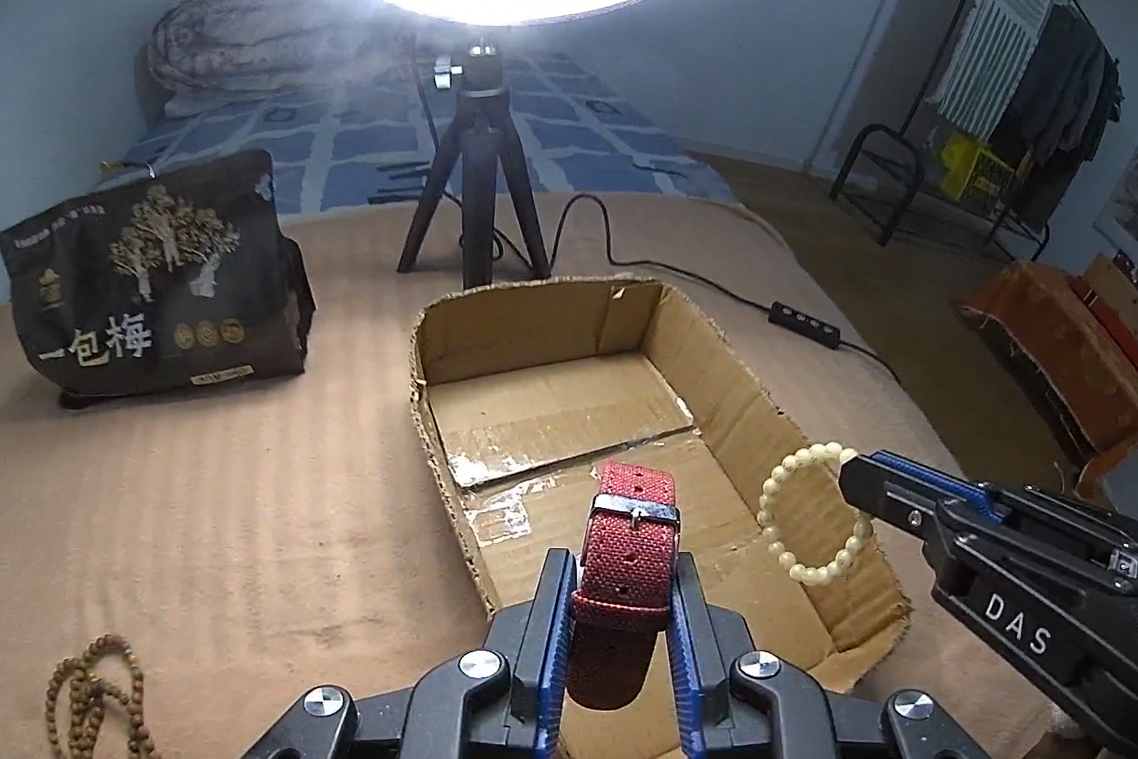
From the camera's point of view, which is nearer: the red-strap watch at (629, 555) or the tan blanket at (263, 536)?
The red-strap watch is the nearer one.

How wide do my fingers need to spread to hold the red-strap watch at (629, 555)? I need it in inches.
Just about 0.7in.

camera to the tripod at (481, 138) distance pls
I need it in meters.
Around 0.253m.

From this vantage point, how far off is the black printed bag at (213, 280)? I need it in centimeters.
I'd say 21.7cm.

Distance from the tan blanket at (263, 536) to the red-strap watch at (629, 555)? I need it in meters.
~0.220m

